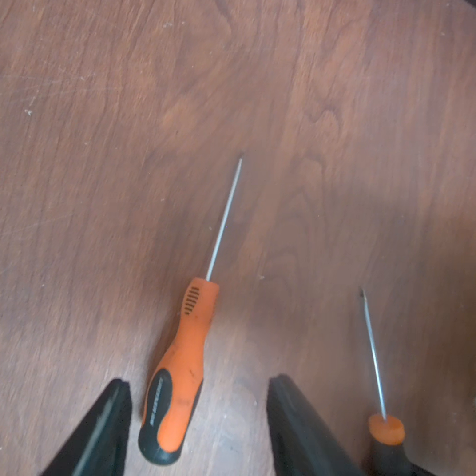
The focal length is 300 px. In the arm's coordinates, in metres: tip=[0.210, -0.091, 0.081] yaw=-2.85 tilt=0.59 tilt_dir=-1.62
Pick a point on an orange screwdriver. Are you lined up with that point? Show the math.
Orange screwdriver: pixel (190, 339)
Where the gripper would land: (177, 333)
Error right in the picture: about 0.006 m
Error up in the picture: about -0.003 m
Picture right, in the arm's axes = (cos(yaw), sin(yaw)) = (cos(-2.85), sin(-2.85)) = (-0.958, -0.287)
Picture up, in the arm's axes = (-sin(yaw), cos(yaw)) = (0.287, -0.958)
Move = error right * picture right + error up * picture up = 0.006 * (-0.958, -0.287) + (-0.003) * (0.287, -0.958) = (-0.007, 0.001) m
Goal = tip + move = (0.210, -0.091) + (-0.007, 0.001) = (0.203, -0.090) m
Length of the move = sqrt((-0.007)^2 + 0.001^2) = 0.007 m
Lined up (within 0.02 m)? 0.007 < 0.02, so yes
